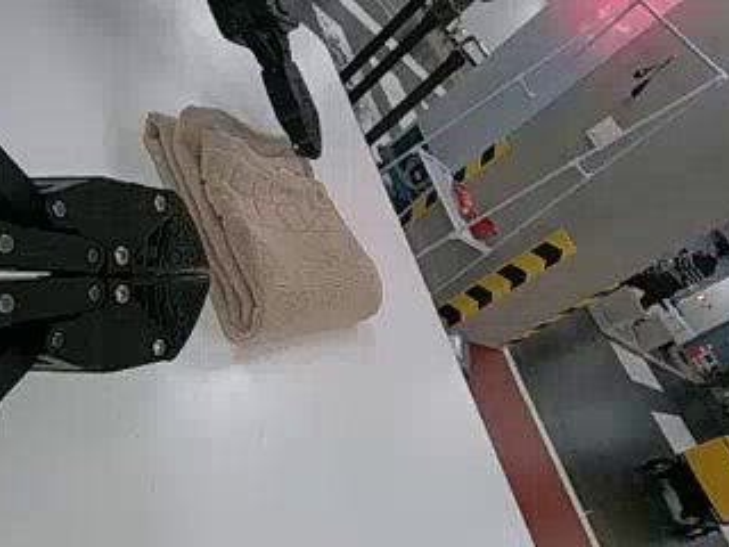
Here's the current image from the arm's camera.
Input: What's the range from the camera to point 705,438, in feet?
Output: 25.9
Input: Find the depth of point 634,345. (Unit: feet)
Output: 23.8
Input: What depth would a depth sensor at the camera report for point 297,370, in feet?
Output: 1.3
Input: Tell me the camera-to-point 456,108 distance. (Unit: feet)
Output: 8.8
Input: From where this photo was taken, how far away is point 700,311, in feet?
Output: 38.1
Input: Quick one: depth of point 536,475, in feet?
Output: 8.3
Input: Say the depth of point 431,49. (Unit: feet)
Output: 25.6
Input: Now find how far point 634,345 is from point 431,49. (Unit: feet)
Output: 18.1
